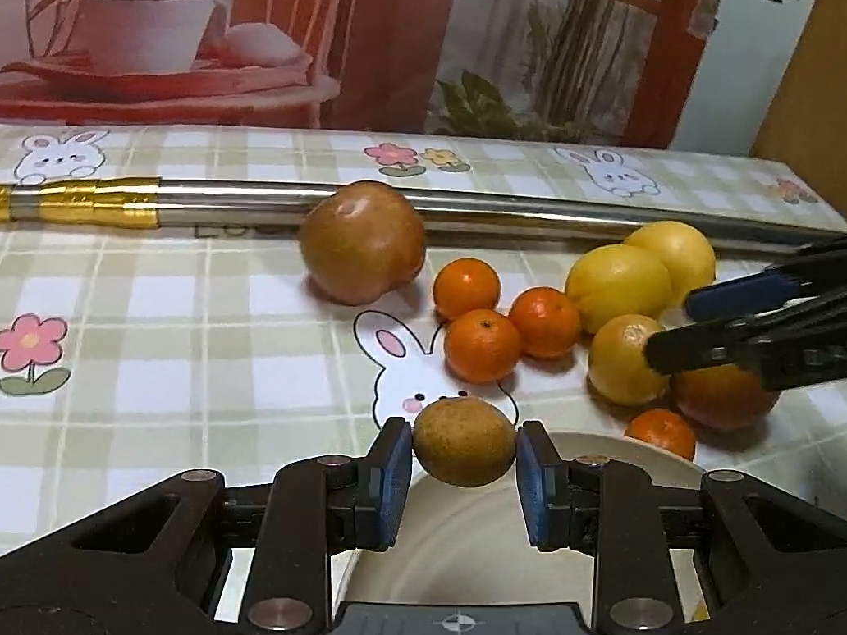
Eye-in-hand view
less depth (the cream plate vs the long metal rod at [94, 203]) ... cream plate
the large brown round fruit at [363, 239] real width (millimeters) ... 63
